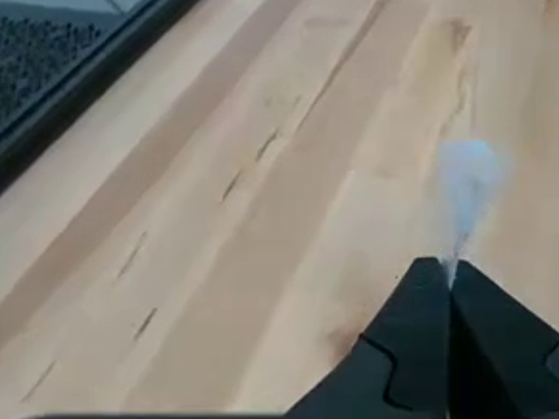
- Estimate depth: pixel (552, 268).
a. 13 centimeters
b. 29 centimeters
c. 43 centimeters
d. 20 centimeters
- b
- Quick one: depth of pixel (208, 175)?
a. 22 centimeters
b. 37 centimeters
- b
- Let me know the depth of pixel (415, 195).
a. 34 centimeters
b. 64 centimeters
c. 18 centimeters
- a
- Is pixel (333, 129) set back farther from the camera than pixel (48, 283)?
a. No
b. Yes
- b
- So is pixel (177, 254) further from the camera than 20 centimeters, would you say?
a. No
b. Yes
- b
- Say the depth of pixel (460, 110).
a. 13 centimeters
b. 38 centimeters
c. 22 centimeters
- b
